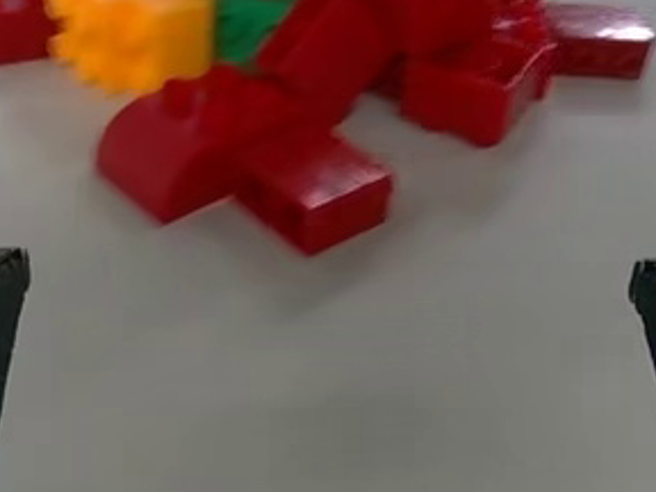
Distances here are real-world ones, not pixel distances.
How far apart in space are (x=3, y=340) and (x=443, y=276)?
5.08 inches

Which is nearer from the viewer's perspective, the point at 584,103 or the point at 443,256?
the point at 443,256

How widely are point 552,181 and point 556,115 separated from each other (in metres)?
0.039

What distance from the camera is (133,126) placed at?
0.221 meters

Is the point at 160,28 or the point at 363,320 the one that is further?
the point at 160,28

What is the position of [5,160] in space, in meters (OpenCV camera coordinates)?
(-0.084, -0.022, 0.229)

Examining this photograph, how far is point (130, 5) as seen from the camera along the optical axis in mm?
251

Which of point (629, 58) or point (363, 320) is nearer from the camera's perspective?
point (363, 320)

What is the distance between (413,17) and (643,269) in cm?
15.2

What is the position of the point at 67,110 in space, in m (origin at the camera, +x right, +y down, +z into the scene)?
(-0.075, -0.039, 0.253)

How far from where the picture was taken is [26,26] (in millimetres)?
271

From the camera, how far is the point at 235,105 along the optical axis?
22.0 cm

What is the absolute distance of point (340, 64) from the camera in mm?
241

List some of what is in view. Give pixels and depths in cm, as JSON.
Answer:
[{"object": "green block", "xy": [251, 21], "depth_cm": 25.8}]

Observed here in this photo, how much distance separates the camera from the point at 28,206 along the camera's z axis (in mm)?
215

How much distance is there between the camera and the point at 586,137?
263mm

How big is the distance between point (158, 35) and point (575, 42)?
0.422 feet

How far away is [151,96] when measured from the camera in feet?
0.732
